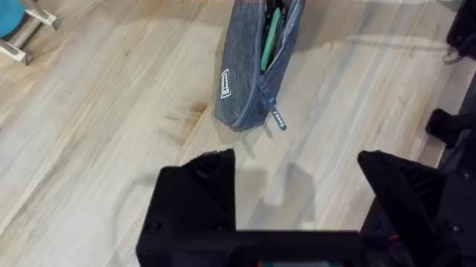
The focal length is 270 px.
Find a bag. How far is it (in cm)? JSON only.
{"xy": [250, 84], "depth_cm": 32.9}
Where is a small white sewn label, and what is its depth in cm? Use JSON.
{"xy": [225, 93], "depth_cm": 36.7}
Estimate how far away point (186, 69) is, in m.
0.416
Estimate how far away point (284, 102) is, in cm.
42.2
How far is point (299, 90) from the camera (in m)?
0.428
